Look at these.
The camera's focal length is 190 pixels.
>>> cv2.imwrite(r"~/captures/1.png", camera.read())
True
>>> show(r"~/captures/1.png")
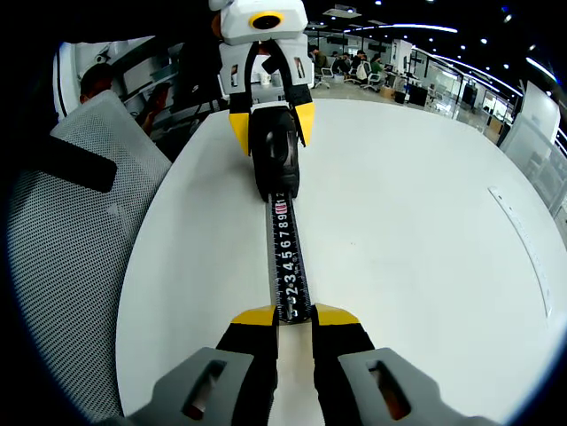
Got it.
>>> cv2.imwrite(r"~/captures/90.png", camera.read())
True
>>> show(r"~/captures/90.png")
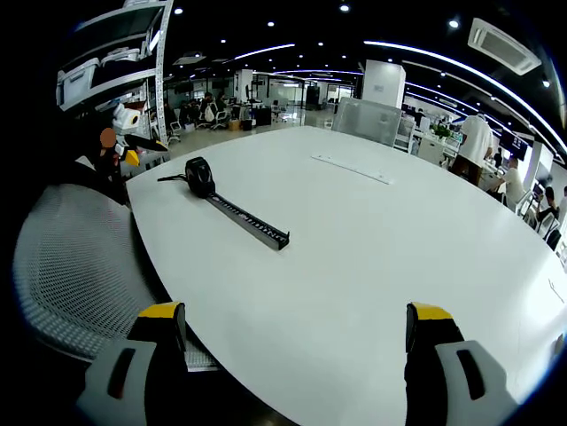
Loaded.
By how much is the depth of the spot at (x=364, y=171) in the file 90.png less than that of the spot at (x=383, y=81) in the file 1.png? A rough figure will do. 292 cm
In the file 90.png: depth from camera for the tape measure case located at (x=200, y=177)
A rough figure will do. Approximately 38 cm
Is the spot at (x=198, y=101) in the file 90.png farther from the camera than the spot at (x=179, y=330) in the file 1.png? Yes
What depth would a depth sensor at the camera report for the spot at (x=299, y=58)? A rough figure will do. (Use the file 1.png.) Approximately 15 cm
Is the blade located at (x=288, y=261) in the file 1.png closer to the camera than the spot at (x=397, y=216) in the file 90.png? Yes
